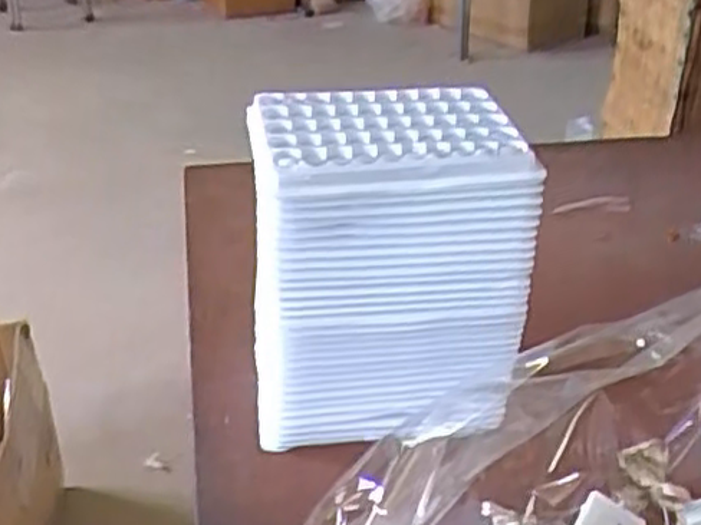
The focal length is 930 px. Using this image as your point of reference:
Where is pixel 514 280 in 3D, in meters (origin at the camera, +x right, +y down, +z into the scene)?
(0.079, 0.009, 0.445)

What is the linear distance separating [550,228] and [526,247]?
27.7cm

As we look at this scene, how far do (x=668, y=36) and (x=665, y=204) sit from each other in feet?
2.306

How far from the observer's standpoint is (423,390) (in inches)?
18.84

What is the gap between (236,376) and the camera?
0.539 meters

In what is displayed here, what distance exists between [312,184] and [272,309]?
0.134 meters

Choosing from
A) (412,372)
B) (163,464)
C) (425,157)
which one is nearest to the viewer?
(425,157)

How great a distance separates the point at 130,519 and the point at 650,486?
42.89 inches

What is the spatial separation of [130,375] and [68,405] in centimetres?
12.3

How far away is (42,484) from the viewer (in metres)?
1.287

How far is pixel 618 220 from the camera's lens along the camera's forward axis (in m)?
0.717

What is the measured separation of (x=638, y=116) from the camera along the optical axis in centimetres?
152.8

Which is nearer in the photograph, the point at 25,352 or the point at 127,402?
the point at 25,352

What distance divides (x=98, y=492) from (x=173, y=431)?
0.181 meters

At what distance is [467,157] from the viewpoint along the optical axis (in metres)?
0.422

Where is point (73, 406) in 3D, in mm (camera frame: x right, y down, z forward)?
(-484, 253, 1645)

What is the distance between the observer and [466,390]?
1.569ft

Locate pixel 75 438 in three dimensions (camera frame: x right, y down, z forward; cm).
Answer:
(-46.6, 29.9, 159.4)

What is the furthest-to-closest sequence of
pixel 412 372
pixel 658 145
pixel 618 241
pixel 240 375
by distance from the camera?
pixel 658 145 → pixel 618 241 → pixel 240 375 → pixel 412 372

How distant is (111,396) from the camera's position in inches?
65.64

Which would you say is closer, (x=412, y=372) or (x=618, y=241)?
(x=412, y=372)

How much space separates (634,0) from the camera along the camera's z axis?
4.750 feet
